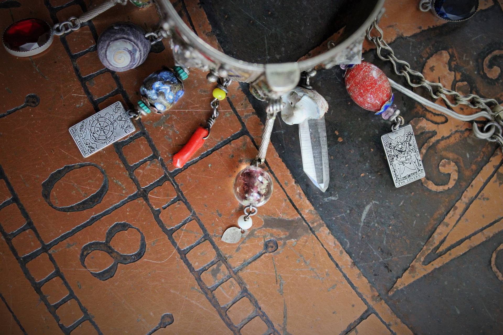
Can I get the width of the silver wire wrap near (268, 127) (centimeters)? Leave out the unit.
0.3

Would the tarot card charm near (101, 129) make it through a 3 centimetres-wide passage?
Yep

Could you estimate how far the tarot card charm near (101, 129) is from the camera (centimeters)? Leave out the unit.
14.3

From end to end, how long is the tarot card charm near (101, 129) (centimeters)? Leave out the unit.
2.1

